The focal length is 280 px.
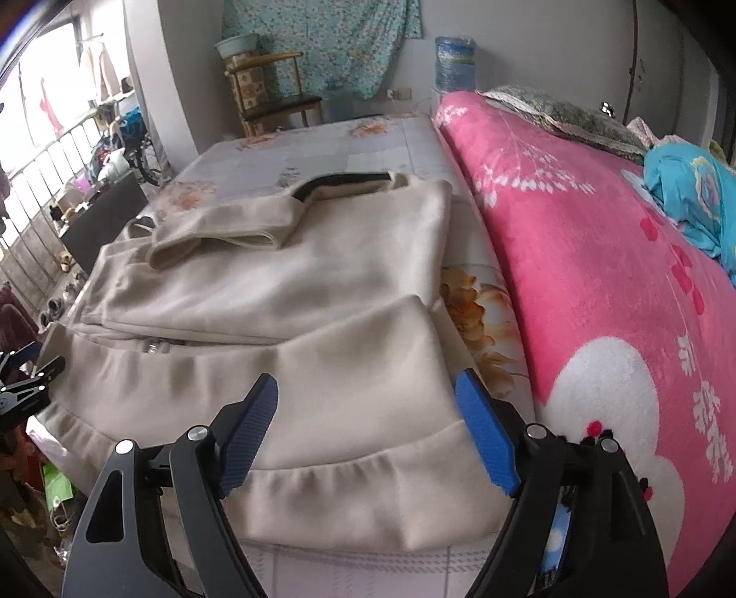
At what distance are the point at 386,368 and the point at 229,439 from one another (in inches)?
4.42

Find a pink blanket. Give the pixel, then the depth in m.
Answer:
(598,275), 0.178 m

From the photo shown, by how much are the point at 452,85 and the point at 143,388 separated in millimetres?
1928

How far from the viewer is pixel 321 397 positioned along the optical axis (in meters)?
0.170

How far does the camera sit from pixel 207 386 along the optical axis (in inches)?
6.98

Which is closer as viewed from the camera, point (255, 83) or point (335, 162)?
point (335, 162)

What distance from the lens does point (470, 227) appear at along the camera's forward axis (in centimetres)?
25.9

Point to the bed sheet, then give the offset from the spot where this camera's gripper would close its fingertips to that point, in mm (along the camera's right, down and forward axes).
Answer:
(321,147), offset (-82, -333, 345)

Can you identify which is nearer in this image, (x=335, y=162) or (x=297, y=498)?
(x=297, y=498)

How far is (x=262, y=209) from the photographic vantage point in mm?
263

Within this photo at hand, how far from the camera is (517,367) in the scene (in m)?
0.167

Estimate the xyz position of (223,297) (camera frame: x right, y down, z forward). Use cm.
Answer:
(-12.1, -0.6, 22.1)

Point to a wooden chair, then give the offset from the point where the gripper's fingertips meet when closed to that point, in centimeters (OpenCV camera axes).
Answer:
[282, 106], offset (-41.0, -102.0, 99.0)

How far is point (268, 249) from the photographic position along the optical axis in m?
0.254

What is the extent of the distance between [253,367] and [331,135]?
0.519 m

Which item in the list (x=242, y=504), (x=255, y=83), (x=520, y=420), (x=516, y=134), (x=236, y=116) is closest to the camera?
(x=520, y=420)

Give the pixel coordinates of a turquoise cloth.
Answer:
[690, 193]

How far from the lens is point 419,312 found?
17.5 cm

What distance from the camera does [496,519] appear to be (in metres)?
0.098

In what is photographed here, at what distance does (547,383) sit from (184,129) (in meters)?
1.983

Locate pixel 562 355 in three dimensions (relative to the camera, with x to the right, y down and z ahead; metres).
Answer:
(0.137, 0.035, 0.159)
